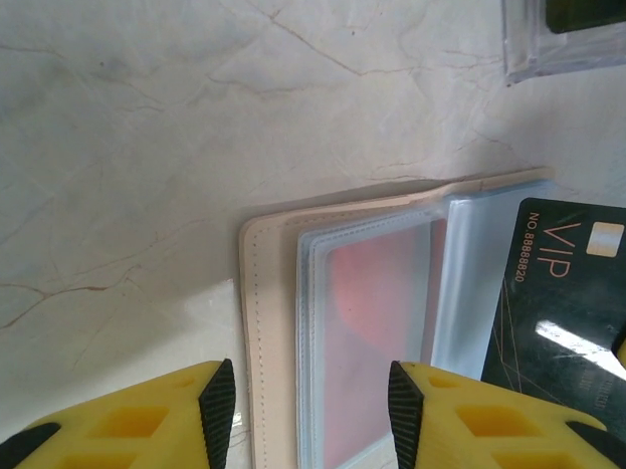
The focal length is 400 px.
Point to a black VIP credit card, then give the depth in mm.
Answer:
(566, 292), 137 mm

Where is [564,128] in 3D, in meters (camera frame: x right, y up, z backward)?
(0.117, 0.050, -0.183)

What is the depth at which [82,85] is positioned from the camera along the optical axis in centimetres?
7.8

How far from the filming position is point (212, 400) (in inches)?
2.97

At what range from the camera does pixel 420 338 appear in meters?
0.166

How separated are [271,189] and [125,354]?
0.186 ft

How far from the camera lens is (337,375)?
143 millimetres

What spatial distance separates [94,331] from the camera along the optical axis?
0.093 meters

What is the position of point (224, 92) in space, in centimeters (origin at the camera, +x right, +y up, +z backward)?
(-2.1, 3.4, -9.3)

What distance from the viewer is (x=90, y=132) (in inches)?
3.17

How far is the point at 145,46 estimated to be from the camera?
0.082m

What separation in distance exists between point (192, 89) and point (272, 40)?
24 millimetres

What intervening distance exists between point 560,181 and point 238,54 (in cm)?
17.5

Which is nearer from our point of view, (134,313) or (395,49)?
(134,313)

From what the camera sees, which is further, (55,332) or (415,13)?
(415,13)

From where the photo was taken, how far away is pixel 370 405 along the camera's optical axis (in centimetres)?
16.0

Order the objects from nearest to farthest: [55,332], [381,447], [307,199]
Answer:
1. [55,332]
2. [307,199]
3. [381,447]

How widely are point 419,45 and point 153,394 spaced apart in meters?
0.119
